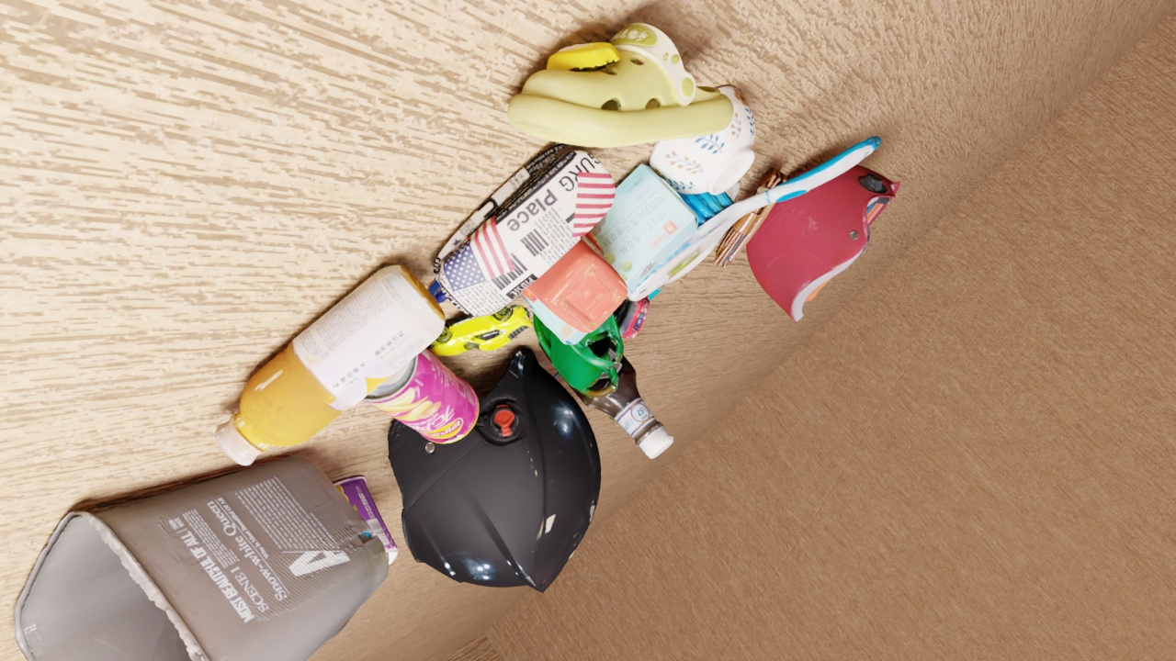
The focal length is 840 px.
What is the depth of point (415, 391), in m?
0.743
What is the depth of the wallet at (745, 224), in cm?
104.5
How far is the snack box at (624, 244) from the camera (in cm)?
81.1
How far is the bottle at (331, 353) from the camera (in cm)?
64.0
